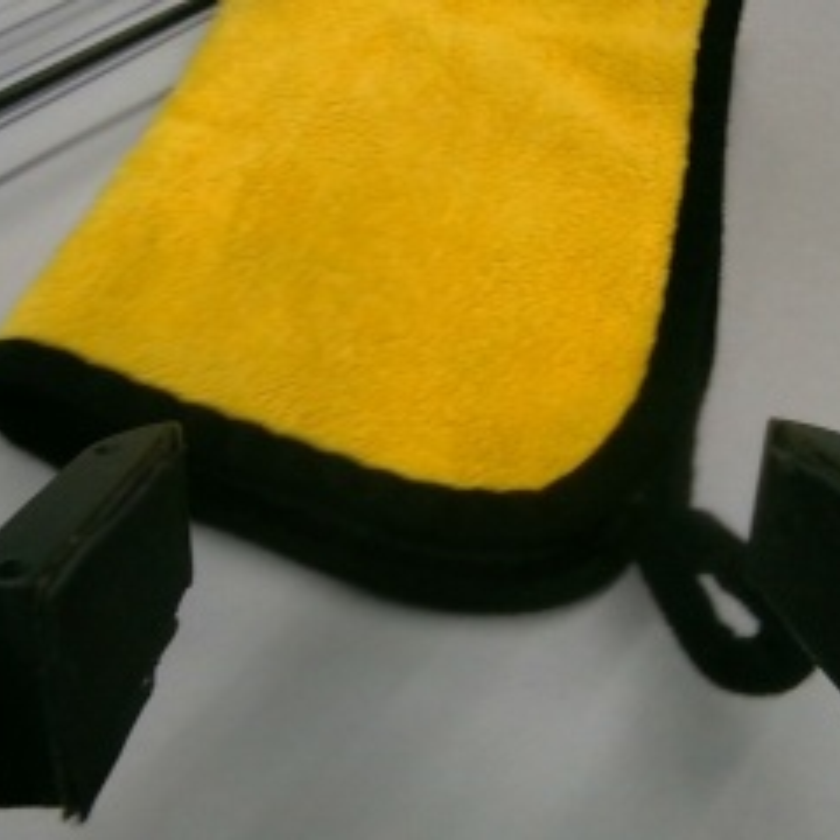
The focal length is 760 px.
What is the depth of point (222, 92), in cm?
20.2
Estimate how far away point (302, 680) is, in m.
0.145
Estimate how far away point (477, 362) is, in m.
0.163
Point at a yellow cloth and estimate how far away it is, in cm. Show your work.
Location: (365, 257)
Endpoints: (121, 168), (667, 259)
Size in pixels = √((667 - 121)² + (259 - 168)²) = 554 px
True size ≈ 13.4 cm
Depth = focal length · true size / size in pixels = 760 · 13.4 / 554 = 18.4 cm
